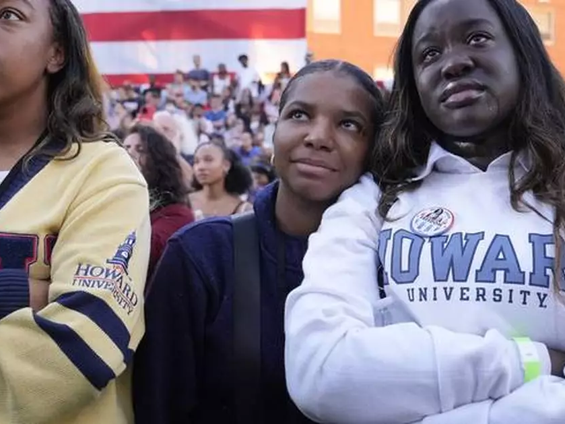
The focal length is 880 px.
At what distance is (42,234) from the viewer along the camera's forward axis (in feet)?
6.43

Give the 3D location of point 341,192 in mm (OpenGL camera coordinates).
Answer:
(143, 48, -2155)

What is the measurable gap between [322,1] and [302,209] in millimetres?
13909

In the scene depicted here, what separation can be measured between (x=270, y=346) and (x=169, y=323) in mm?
247

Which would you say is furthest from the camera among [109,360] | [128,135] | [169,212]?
[128,135]

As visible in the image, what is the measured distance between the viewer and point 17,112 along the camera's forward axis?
7.15ft

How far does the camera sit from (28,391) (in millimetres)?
1767

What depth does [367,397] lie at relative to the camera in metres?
1.70

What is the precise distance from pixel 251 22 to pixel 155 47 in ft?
2.68

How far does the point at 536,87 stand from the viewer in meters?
2.02

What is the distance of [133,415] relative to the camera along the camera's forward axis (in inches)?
81.4

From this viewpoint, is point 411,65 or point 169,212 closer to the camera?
point 411,65

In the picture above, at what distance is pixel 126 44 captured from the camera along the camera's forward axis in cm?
698

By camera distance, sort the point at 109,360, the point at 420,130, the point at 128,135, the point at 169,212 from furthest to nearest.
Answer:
1. the point at 128,135
2. the point at 169,212
3. the point at 420,130
4. the point at 109,360

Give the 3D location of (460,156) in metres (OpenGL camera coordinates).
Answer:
(0.41, 0.13, -2.05)

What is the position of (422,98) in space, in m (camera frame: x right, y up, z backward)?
(0.33, 0.27, -2.07)

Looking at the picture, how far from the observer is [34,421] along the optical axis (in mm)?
1774

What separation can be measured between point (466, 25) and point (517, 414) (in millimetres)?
860

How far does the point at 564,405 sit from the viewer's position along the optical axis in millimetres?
1631

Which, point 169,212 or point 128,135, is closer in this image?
point 169,212

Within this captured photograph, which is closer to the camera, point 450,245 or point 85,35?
point 450,245

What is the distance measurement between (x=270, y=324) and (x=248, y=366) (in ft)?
0.38

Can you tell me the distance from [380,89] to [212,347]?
0.81 metres
